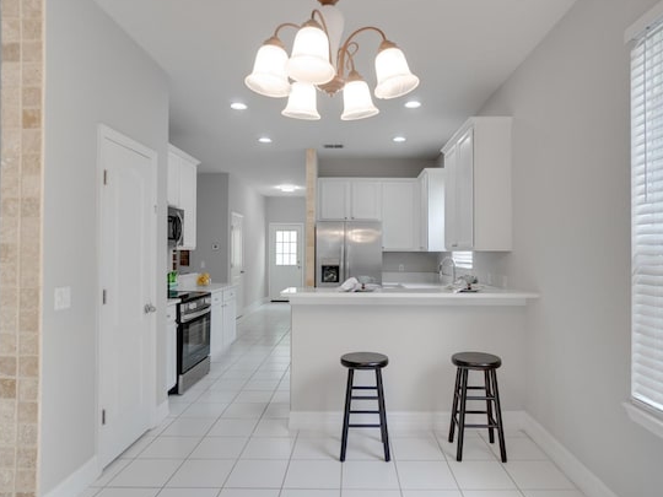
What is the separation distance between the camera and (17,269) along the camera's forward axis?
2.18 meters

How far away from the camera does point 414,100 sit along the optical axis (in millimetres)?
4126

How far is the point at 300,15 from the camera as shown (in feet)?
9.03

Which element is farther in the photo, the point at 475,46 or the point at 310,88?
the point at 475,46

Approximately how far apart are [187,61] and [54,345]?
229 cm

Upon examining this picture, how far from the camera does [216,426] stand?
3.42 metres

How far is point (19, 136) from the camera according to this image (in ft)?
7.22

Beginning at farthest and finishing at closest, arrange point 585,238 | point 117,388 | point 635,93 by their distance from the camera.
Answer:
point 117,388 → point 585,238 → point 635,93

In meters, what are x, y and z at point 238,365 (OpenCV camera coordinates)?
(-1.14, 1.44, 5.35)

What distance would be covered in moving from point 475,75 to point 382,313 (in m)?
2.13

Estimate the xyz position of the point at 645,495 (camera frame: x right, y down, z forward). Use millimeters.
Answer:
(1408, 1108, 1868)

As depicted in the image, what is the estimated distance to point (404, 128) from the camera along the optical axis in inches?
199

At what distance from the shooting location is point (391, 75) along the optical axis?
184 cm

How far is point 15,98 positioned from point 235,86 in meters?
1.94

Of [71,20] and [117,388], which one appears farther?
[117,388]

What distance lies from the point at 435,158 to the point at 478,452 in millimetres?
4680

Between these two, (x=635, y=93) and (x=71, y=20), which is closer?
(x=635, y=93)

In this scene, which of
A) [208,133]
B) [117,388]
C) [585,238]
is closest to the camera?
[585,238]

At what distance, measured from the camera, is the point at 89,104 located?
2.59 meters

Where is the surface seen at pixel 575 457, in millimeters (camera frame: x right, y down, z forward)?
(1451, 1242, 2497)

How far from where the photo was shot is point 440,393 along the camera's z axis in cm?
334

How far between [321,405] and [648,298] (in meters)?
2.36

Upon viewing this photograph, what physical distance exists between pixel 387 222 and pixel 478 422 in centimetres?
366
